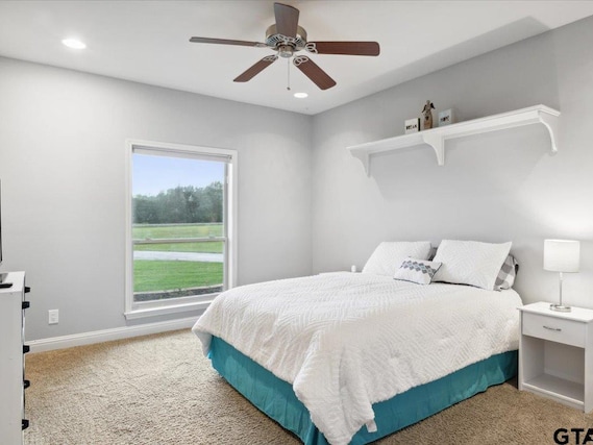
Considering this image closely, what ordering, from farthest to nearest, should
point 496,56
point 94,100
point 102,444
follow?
point 94,100
point 496,56
point 102,444

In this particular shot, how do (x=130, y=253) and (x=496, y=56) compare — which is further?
(x=130, y=253)

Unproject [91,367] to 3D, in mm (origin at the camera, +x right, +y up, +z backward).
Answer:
(-1690, -1194, -3304)

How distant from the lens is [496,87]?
10.8 ft

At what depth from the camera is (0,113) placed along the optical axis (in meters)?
3.49

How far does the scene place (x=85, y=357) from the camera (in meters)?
3.51

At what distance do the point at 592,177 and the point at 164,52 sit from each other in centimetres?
348

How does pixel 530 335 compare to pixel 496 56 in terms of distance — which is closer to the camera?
pixel 530 335

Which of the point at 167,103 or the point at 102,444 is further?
the point at 167,103

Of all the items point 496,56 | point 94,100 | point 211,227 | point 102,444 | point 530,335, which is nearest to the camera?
point 102,444

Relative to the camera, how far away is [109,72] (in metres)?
3.87

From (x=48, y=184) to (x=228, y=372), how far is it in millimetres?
2443

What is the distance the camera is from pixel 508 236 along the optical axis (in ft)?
10.5

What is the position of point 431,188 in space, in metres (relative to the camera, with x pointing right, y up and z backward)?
(1.34, 0.34, -3.85)

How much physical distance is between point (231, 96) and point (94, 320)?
280 cm

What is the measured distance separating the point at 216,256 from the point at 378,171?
2.18m

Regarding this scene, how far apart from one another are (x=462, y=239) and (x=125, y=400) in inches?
118

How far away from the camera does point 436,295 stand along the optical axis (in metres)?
2.70

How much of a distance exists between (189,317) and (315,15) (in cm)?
337

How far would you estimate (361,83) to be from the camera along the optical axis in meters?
4.15

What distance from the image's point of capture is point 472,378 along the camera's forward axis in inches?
103

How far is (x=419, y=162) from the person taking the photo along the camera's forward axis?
3983 millimetres

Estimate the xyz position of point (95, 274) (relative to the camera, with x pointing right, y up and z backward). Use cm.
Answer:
(-197, -51, -394)
